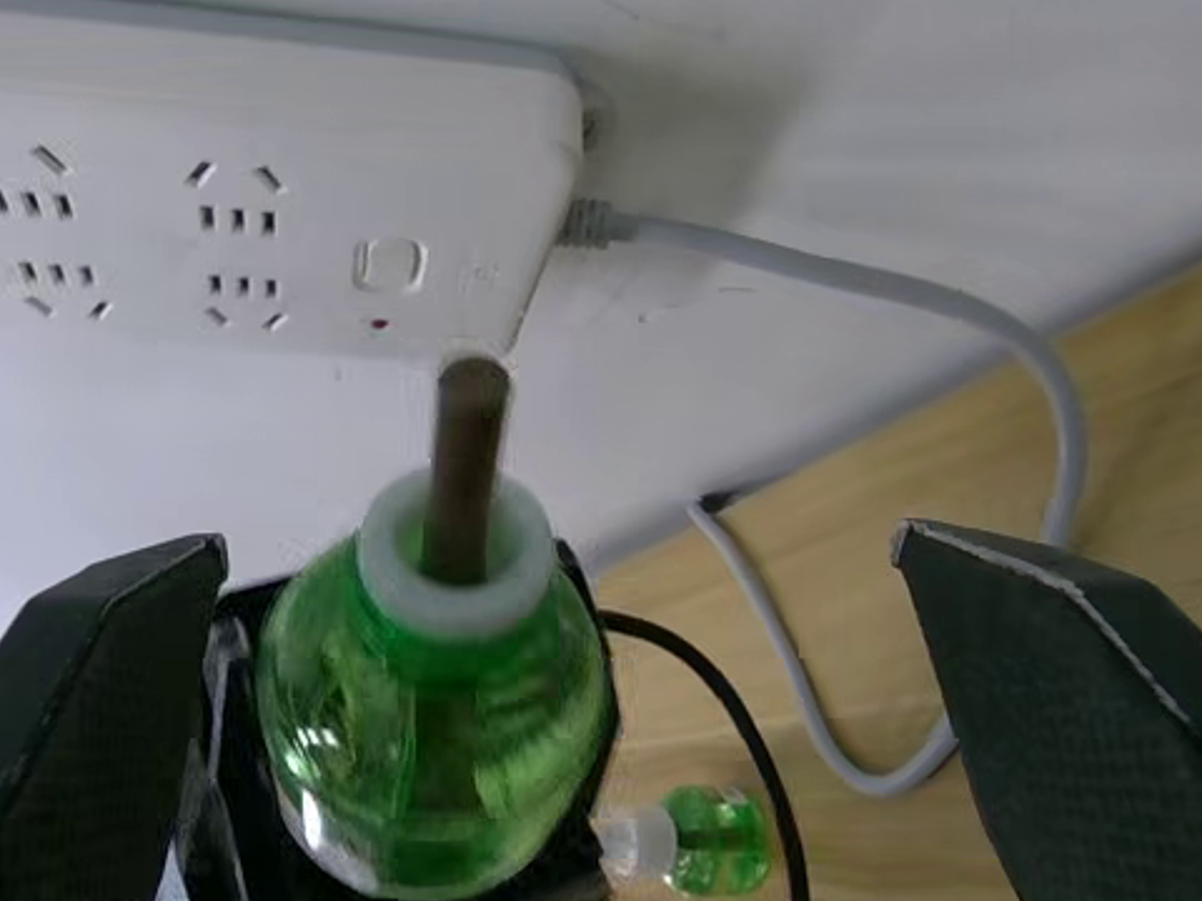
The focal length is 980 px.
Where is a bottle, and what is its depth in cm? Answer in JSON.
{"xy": [697, 839], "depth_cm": 39.0}
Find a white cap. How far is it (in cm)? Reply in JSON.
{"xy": [642, 839], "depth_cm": 40.3}
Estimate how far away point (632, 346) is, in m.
0.32
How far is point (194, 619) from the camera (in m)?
0.09
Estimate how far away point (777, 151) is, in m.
0.23
